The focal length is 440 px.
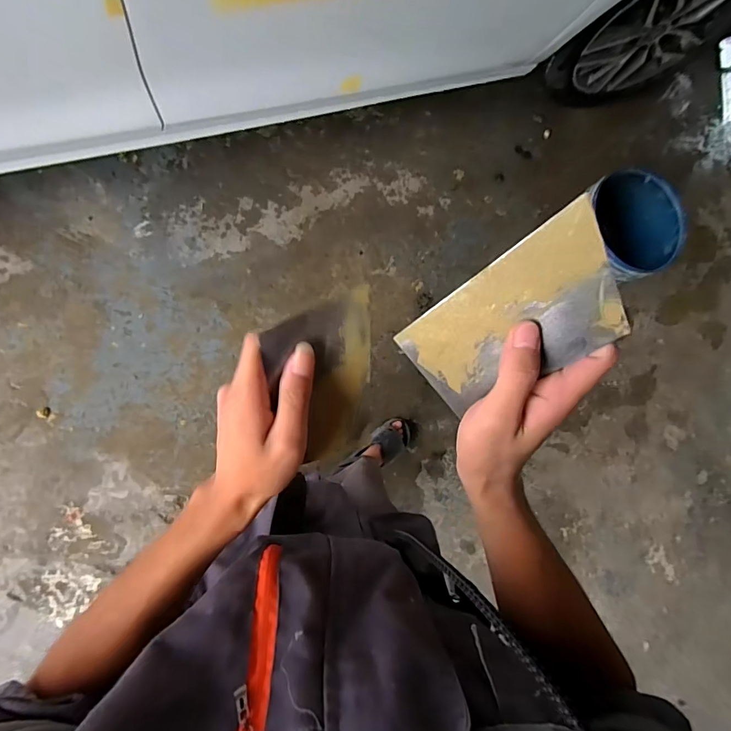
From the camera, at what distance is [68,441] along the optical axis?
116.1 cm

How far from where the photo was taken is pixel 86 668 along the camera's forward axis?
0.268 meters

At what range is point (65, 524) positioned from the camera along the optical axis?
1127mm

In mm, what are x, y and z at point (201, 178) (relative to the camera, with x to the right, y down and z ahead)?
(-493, -555, 1327)

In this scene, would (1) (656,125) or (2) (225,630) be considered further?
(1) (656,125)

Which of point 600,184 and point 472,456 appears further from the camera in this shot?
point 600,184

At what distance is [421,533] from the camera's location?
0.574m

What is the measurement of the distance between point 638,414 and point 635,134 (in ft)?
3.339

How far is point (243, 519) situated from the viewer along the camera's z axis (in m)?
0.292

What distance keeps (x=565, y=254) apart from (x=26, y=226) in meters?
1.466

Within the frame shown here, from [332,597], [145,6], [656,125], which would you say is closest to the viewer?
[332,597]

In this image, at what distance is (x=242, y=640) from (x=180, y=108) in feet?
3.630

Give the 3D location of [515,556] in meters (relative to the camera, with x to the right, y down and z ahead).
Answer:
(0.107, 0.137, 0.309)

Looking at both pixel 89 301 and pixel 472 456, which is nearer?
pixel 472 456

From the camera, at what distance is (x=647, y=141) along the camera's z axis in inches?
66.74

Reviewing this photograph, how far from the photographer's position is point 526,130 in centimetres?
156.1

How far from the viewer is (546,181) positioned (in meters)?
1.643

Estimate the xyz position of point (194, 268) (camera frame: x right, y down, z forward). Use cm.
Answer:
(-50.7, -28.2, 128.8)

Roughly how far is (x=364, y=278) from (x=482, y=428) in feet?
3.959

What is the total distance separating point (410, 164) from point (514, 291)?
137.4 cm

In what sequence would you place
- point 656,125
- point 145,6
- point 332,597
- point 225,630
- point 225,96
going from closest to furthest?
point 225,630, point 332,597, point 145,6, point 225,96, point 656,125

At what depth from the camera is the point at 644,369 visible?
1496 mm

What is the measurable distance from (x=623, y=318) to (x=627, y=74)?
1706 millimetres
